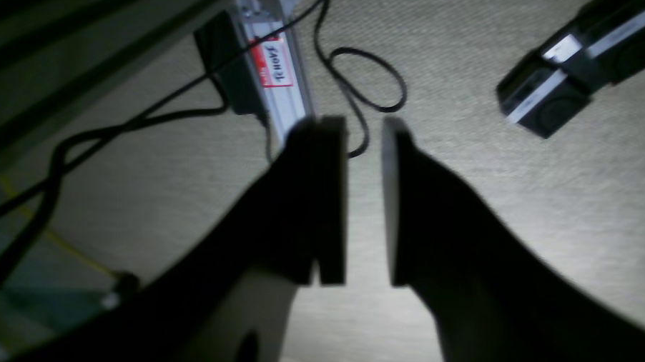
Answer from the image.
What's the depth of point 365,55 in this frame in inches?
Its depth is about 24.6in.
Estimate how far point 561,193 lies from point 365,55 in the physical scene. In inches, please.
approx 17.9in
Check: point 423,103 nearer than 40in to camera? Yes or no?
Yes
Distance of point 561,193 from the lens in inches?
It's roughly 27.6in from the lens.
